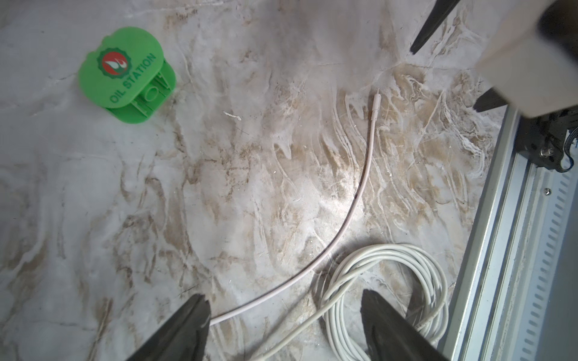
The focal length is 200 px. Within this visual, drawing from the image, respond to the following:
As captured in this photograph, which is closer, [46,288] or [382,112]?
[46,288]

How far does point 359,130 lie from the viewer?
0.222 meters

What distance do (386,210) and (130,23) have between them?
0.977ft

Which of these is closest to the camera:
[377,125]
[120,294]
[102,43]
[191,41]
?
[102,43]

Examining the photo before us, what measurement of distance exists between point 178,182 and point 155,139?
0.039 metres

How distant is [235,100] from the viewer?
194 mm

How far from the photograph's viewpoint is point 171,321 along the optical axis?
7.7 centimetres

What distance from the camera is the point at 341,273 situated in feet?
0.630

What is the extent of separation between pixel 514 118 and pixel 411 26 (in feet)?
0.608

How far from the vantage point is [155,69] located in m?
0.151

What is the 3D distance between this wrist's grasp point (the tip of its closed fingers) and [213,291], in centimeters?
11.4

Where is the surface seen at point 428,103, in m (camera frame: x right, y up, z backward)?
(0.173, 0.095, -0.244)

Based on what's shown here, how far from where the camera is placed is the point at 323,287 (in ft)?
0.672

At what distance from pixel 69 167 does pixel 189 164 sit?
0.090m

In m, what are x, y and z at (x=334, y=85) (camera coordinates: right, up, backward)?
(0.052, 0.103, -0.218)

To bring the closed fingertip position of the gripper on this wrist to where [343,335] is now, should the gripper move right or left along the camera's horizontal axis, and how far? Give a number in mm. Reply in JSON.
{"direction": "right", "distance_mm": 54}

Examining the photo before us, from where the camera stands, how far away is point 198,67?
0.188 meters

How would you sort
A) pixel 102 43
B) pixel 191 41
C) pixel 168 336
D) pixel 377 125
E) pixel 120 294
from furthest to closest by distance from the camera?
pixel 377 125 > pixel 191 41 > pixel 120 294 > pixel 102 43 > pixel 168 336

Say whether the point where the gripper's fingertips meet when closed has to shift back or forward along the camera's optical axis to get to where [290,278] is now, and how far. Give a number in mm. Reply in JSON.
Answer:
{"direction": "forward", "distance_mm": 103}

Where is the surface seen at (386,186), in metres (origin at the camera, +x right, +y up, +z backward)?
(0.112, 0.002, -0.226)

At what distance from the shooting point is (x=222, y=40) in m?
0.194

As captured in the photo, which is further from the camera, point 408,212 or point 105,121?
point 408,212

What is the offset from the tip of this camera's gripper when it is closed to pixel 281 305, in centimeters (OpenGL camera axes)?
(-0.4, -5.5, -9.9)

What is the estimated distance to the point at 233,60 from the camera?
0.196 metres

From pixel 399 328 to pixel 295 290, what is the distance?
14.1 cm

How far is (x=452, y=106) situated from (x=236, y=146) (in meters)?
0.266

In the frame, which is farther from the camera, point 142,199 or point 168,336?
point 142,199
